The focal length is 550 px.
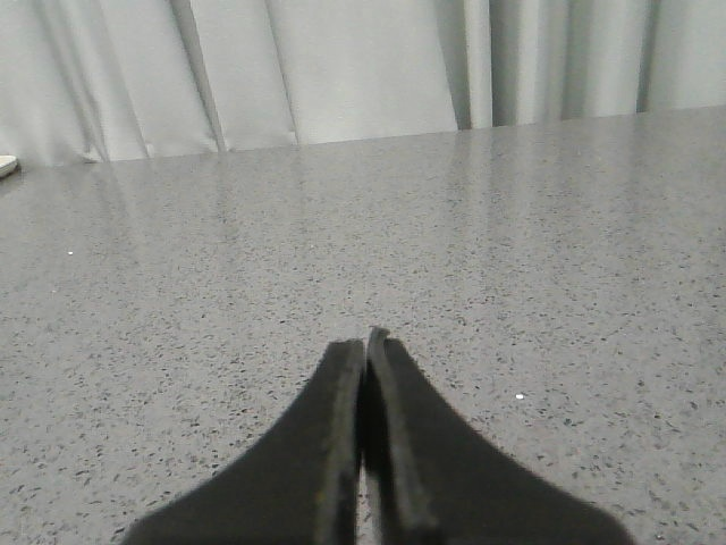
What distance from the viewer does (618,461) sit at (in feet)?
0.65

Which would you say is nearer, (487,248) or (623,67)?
(487,248)

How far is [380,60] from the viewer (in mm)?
636

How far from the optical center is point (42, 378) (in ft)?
0.91

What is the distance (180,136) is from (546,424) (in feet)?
1.87

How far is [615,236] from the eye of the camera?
1.202 feet

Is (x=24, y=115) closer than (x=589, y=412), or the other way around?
(x=589, y=412)

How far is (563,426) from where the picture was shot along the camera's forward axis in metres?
0.21

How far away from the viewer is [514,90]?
0.65 metres

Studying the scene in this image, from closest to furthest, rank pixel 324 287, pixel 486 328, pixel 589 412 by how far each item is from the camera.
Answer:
pixel 589 412, pixel 486 328, pixel 324 287

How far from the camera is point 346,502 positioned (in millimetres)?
75

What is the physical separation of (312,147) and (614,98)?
363 mm

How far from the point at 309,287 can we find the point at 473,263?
10.4 cm

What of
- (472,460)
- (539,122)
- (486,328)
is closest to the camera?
(472,460)

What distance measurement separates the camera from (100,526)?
19.3 centimetres

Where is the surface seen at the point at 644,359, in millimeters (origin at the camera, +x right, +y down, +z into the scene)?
(124, 49, 248)

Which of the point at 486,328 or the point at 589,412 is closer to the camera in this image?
the point at 589,412

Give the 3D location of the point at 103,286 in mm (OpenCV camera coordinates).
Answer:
(-171, 26, 368)

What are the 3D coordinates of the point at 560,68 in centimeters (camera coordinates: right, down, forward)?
(22.9, -20.7, 65.0)

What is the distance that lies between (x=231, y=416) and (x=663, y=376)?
0.601 ft

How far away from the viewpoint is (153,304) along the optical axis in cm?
33.8
